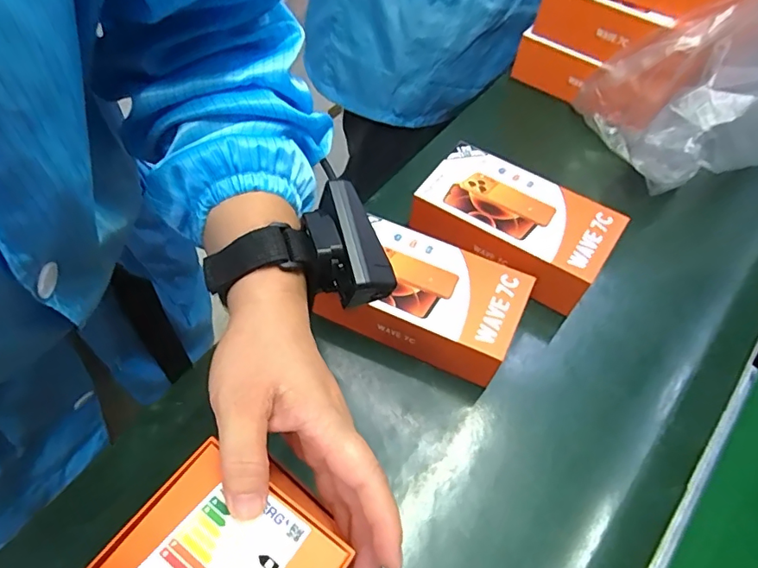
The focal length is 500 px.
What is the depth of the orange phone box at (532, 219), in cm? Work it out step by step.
Endpoints: (431, 172), (600, 272)
True size: about 19.5 cm
Size in pixels = sqrt((600 - 431)^2 + (272 - 172)^2) = 196 px
Distance from the camera = focal length * true size / size in pixels = 500 * 19.5 / 196 = 49.7 cm
